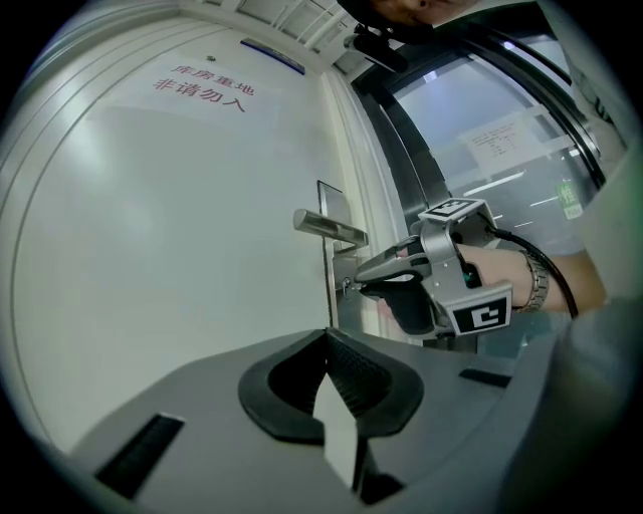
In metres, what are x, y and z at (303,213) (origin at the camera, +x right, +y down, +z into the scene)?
(-0.018, -0.041, 0.140)

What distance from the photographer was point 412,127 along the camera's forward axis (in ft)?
1.948

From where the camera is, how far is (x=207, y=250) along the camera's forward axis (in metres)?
0.135

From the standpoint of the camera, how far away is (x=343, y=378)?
0.275 feet

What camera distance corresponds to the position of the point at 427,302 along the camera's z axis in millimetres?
141

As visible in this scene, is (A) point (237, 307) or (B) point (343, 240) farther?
(B) point (343, 240)

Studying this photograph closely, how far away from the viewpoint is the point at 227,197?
0.158 metres

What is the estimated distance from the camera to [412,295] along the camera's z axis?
0.151 meters

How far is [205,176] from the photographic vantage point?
0.142m

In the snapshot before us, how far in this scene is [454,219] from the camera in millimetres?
123

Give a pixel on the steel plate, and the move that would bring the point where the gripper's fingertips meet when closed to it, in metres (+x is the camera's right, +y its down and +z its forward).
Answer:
(329, 264), offset (0.001, -0.041, 0.127)

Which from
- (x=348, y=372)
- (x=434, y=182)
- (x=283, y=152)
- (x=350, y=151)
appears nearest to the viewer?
(x=348, y=372)

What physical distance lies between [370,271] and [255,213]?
0.165 metres

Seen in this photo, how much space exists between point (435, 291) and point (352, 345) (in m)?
0.083

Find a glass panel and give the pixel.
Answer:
[482, 132]

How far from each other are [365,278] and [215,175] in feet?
0.771

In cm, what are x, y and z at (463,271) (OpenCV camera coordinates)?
(12.6, 1.4, 10.8)

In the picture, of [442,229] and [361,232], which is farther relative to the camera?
[361,232]

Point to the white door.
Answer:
[172,252]

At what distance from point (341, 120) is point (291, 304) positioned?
0.522 m
